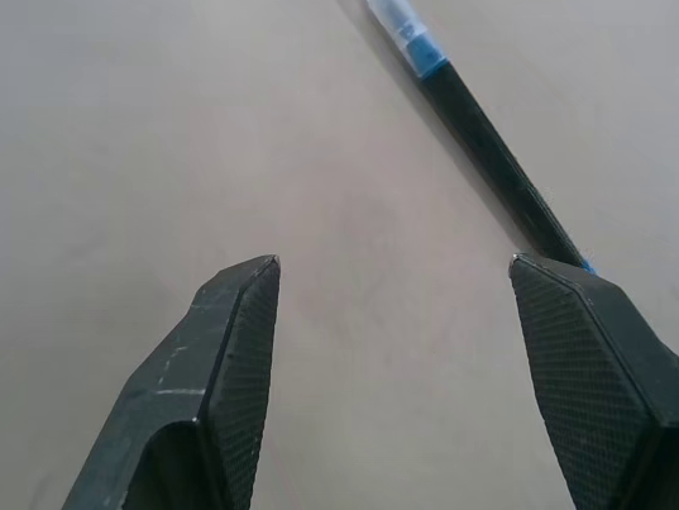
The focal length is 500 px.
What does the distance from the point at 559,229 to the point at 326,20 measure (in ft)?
0.320

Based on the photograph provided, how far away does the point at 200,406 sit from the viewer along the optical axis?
61 millimetres

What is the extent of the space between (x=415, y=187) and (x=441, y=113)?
1.07 inches

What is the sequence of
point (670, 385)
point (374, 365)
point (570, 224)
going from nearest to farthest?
point (670, 385), point (374, 365), point (570, 224)

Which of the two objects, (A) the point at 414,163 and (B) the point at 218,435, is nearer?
(B) the point at 218,435

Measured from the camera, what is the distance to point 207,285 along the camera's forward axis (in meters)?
0.083

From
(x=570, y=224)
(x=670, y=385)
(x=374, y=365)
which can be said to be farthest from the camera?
(x=570, y=224)

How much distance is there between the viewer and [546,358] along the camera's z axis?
8.2 centimetres

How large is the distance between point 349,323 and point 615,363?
0.230ft

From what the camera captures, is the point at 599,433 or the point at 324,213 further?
the point at 324,213

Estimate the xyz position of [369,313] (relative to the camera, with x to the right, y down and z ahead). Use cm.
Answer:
(0.8, 1.5, 12.9)

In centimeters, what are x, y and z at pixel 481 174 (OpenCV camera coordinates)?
(4.5, -2.6, 15.9)

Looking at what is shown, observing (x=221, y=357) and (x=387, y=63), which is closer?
(x=221, y=357)

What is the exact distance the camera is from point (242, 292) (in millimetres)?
79

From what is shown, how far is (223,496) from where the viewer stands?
0.208ft

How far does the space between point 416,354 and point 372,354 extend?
0.013 meters

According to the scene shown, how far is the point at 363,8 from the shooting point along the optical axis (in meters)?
0.153

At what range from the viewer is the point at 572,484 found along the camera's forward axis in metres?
0.073

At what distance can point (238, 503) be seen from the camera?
6.6cm

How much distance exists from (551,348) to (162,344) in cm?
6.0

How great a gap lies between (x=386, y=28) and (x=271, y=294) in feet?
0.335

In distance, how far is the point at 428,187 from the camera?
5.89 inches

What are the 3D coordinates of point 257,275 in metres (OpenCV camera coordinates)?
(-0.014, 0.003, 0.084)
